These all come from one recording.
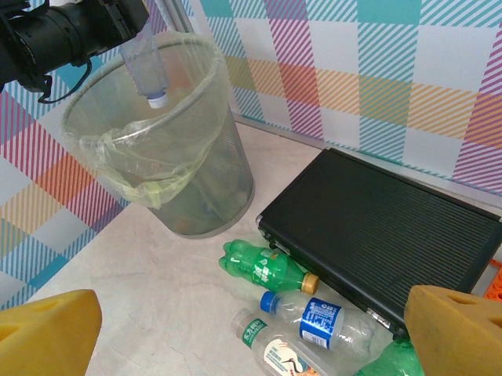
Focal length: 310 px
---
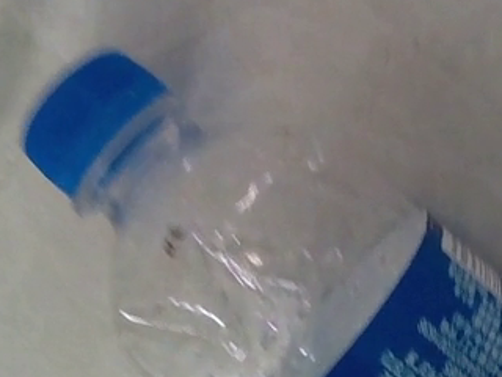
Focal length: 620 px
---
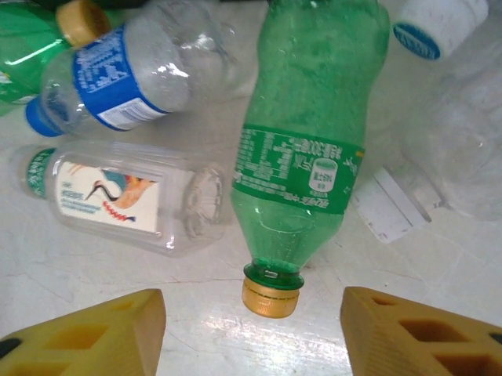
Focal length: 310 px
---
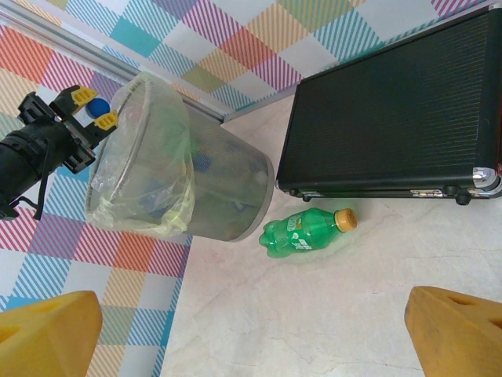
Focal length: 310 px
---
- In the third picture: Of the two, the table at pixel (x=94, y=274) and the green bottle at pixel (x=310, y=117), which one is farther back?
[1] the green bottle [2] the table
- [2]
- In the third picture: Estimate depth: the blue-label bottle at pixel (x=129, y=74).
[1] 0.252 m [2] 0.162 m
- [2]
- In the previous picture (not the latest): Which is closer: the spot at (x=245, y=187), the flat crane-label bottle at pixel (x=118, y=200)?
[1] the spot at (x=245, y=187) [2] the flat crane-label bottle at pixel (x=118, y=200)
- [1]
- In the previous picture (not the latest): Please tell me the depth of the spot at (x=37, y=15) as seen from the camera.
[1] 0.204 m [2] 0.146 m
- [1]
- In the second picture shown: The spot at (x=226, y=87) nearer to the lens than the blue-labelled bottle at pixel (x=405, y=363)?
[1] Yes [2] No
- [2]
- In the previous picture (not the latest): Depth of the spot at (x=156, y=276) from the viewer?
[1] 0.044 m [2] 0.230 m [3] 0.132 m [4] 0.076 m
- [2]
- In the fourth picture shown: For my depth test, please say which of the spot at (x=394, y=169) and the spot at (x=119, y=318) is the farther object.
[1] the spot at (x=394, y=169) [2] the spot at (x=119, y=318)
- [2]
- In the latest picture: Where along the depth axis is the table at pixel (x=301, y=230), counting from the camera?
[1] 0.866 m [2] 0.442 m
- [2]
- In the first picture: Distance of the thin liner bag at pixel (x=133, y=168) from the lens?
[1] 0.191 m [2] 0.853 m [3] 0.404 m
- [3]
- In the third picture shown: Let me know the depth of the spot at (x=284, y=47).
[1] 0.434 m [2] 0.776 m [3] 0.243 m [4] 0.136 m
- [4]
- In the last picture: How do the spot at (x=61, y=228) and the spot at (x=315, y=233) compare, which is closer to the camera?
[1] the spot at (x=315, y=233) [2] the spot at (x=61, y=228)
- [1]
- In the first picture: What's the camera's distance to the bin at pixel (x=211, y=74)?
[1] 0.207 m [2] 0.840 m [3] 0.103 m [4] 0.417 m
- [4]
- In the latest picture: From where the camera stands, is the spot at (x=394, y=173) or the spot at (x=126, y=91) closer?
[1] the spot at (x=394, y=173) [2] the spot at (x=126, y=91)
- [1]
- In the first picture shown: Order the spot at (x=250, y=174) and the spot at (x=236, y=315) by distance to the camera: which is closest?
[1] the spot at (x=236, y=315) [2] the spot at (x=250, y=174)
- [1]
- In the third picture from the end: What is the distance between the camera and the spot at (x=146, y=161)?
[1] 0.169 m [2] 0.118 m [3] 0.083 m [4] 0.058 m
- [2]
